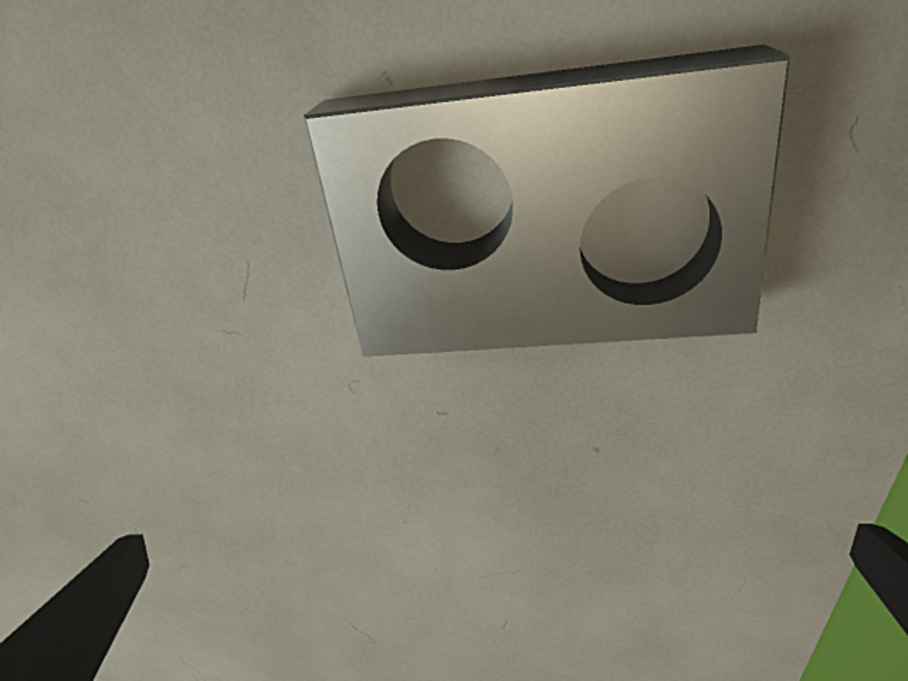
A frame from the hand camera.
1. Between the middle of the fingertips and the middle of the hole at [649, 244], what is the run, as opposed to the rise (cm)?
4.2
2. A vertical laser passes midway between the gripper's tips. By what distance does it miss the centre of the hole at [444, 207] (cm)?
4.3
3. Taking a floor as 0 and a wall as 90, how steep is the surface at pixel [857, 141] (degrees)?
0
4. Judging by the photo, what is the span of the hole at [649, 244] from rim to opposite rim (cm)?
2.1
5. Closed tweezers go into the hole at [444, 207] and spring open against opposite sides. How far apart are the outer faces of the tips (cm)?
2.1
